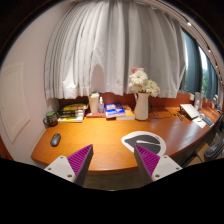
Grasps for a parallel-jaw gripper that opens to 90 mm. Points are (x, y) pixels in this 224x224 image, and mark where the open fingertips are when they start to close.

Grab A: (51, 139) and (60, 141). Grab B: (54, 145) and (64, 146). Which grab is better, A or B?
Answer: A

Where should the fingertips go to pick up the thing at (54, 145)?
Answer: [[49, 143], [61, 141]]

